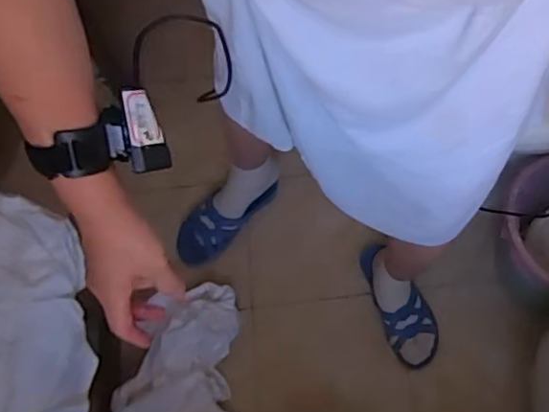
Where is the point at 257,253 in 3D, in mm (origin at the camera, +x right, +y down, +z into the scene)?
(-27, 104, 1290)

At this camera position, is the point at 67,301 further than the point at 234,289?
No

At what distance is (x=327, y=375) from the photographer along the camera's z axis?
1181 millimetres

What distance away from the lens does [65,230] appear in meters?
0.973

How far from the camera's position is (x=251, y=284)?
49.80 inches

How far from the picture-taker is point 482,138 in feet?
1.976

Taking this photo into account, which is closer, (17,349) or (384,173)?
(384,173)

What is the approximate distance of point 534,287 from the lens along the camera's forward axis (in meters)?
1.122

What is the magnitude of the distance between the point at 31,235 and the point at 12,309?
0.358ft

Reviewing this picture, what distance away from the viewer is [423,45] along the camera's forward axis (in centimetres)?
48.7

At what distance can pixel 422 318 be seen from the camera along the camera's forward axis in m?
1.148

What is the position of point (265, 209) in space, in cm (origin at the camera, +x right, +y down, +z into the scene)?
(-0.8, 0.8, 132.5)

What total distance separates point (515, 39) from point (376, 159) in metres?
0.211

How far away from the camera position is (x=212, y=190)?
4.202 feet

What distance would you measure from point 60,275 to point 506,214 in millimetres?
730

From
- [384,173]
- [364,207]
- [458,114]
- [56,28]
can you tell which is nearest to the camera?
[56,28]

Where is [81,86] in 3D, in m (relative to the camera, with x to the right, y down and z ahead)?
(-0.132, -0.085, 0.456)

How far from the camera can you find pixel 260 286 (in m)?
1.267

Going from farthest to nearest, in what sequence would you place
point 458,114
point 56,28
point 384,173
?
1. point 384,173
2. point 458,114
3. point 56,28

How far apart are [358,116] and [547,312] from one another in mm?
736

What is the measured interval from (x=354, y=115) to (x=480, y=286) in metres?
0.722

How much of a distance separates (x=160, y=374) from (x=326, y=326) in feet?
1.102

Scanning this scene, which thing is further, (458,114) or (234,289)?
(234,289)
